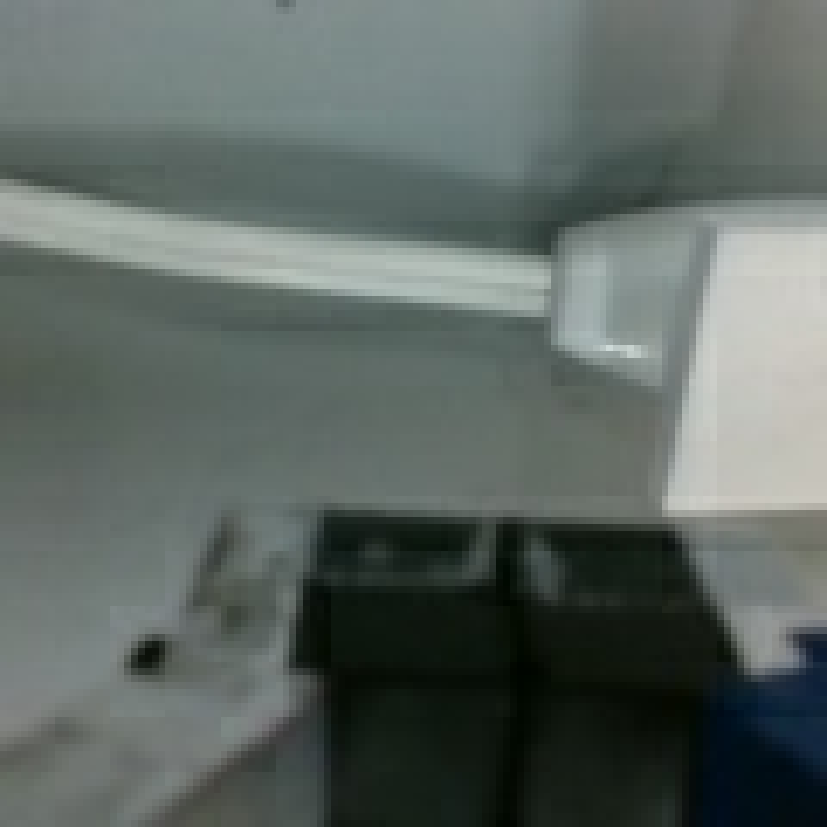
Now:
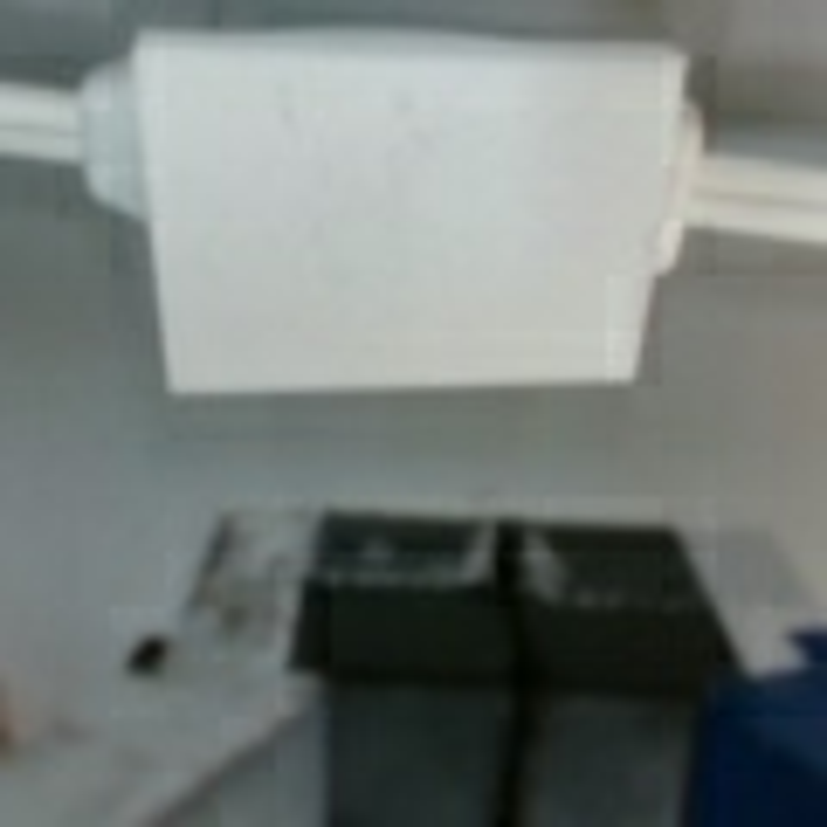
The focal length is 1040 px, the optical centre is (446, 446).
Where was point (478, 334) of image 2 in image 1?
out of view
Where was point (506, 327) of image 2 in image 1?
out of view
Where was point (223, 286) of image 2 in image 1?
[729, 419]
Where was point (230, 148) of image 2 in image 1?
[764, 304]
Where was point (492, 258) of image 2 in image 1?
out of view
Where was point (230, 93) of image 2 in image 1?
[775, 260]
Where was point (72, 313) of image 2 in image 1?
[465, 441]
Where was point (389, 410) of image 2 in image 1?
[739, 524]
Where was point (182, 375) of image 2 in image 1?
[676, 498]
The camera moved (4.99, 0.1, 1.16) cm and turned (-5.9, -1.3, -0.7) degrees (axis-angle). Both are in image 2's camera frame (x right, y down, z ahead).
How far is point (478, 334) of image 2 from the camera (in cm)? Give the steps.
Same point in image 1: out of view, so can't triangulate
Depth by eye ≈ 9.6 cm
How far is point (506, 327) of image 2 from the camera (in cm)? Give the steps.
Same point in image 1: out of view, so can't triangulate
Depth by eye ≈ 9.6 cm
